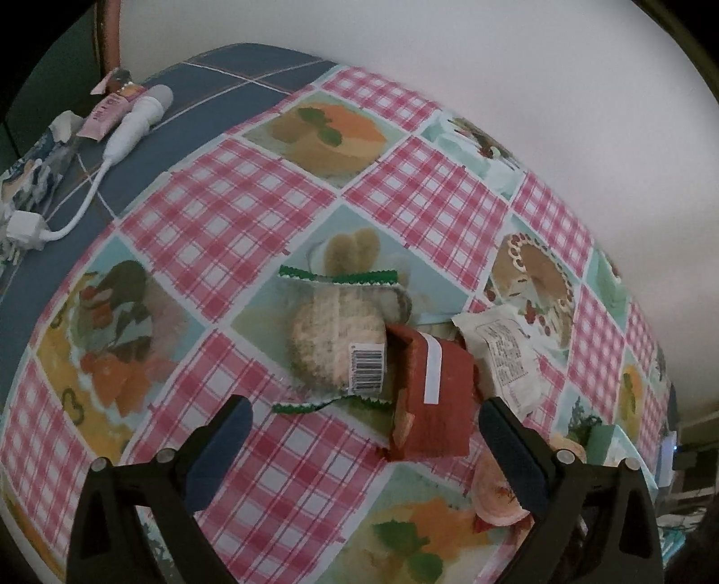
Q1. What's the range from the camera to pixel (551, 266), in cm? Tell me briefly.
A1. Depth: 23cm.

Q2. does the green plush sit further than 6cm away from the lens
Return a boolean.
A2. I'd need a view that shows the green plush, and this one doesn't.

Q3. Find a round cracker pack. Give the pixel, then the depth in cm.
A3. (337, 345), 14cm

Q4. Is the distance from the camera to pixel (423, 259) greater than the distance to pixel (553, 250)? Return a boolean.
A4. false

